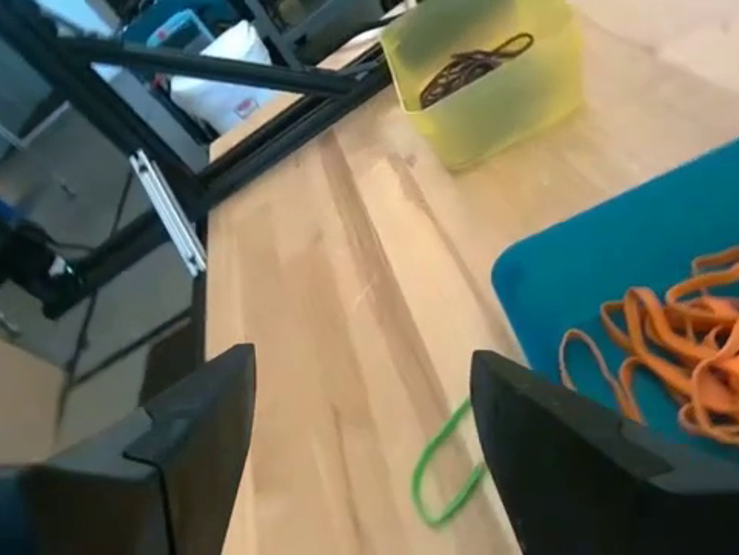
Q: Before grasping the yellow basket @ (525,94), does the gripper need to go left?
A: no
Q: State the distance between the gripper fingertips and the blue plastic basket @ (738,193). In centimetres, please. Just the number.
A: 21.5
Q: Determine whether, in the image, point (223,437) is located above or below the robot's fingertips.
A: below
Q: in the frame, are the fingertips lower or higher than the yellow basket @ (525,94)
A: lower
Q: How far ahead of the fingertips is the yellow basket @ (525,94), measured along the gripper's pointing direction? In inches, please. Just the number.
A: 11.0
